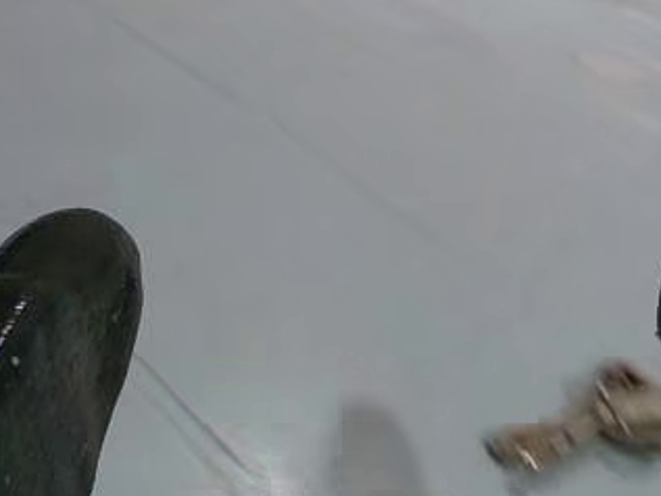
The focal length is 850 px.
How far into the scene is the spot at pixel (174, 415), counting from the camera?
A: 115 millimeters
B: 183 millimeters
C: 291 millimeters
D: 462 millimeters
B
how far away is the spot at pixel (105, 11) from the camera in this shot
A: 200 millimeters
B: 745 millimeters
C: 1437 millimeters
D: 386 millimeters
D
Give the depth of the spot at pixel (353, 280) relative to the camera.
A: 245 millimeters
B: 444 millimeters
A
